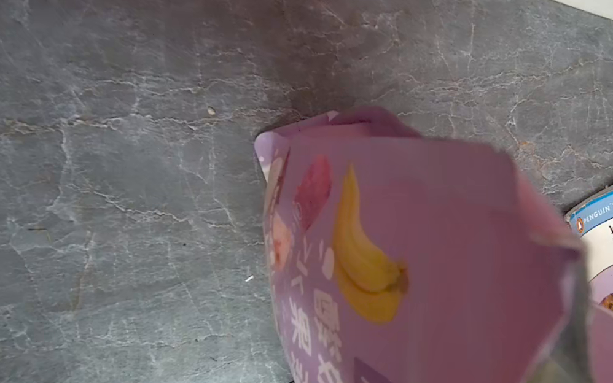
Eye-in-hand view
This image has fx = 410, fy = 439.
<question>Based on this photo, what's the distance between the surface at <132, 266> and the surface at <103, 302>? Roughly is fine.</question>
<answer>23 millimeters</answer>
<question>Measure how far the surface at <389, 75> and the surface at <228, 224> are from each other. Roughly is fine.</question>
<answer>141 millimeters</answer>
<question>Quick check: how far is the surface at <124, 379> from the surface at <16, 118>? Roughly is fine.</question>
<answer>140 millimeters</answer>
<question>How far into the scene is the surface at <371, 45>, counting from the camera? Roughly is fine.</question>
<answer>282 millimeters</answer>
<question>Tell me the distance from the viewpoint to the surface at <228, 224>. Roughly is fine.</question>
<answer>269 millimeters</answer>
